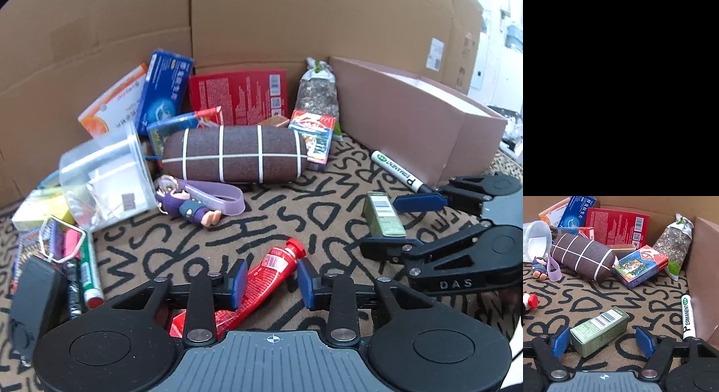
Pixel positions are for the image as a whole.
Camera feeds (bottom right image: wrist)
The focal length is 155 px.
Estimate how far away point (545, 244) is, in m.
0.339
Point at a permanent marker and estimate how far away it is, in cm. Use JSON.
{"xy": [688, 317], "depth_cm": 17.7}
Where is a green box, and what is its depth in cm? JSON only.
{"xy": [600, 330], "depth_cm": 14.3}
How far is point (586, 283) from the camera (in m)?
0.250
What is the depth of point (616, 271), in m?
0.264
